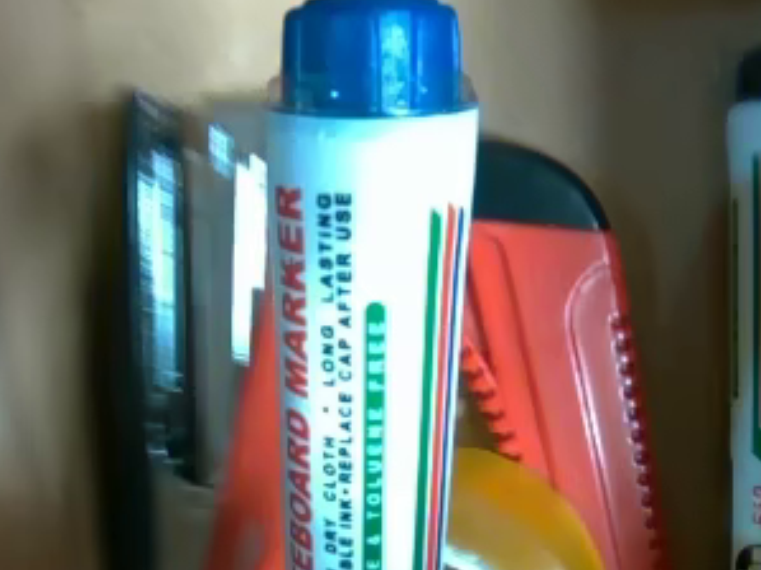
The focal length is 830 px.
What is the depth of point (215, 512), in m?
0.150
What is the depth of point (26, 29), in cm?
15.0
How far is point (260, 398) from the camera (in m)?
0.141
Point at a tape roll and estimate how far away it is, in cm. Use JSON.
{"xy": [520, 553], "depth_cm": 13.3}
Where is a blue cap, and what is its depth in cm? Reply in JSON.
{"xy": [372, 39], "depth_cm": 5.6}
